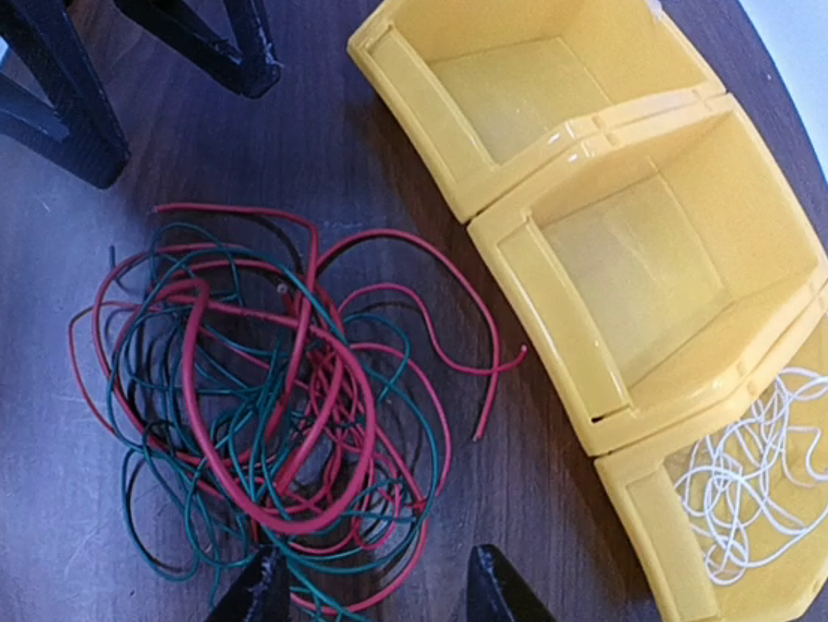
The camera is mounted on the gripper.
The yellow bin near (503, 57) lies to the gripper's right.
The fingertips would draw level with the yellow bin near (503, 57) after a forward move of 0.274 m.
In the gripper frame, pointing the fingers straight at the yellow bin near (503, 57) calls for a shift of 0.084 m right and 0.113 m up.
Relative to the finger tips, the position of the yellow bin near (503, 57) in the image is higher.
